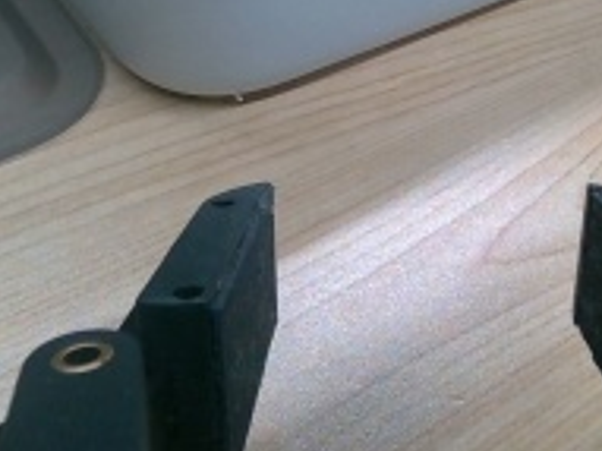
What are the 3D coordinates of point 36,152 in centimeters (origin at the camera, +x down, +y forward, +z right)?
(-1.6, 15.5, -5.8)

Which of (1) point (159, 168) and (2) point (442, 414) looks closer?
(2) point (442, 414)

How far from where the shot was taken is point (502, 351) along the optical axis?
0.133 m

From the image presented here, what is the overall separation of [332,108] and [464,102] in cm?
3.6

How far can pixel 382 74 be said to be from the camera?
0.595 feet

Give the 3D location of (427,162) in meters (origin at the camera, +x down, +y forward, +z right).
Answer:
(-0.015, 0.162, 0.031)

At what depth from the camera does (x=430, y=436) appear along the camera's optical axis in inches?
4.79

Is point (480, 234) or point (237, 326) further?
point (480, 234)

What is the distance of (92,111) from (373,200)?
69 millimetres

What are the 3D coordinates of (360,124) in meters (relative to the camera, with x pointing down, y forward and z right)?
(-0.025, 0.169, 0.015)

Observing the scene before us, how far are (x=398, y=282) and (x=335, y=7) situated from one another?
0.067 metres

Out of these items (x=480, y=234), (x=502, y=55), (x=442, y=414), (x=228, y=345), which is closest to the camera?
(x=228, y=345)

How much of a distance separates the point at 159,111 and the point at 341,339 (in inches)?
2.86

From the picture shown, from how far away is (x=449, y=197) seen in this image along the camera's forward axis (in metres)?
0.156

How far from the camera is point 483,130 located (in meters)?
0.171

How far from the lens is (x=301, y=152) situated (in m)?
0.161

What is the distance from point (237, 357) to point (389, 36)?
125 millimetres

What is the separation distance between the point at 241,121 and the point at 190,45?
0.076ft

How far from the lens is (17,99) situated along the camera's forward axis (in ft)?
0.536

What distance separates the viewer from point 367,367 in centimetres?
12.9

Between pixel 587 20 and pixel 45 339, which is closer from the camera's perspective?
pixel 45 339

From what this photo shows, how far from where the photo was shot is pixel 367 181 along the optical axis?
0.157 meters

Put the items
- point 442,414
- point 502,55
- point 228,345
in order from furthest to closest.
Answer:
point 502,55 → point 442,414 → point 228,345
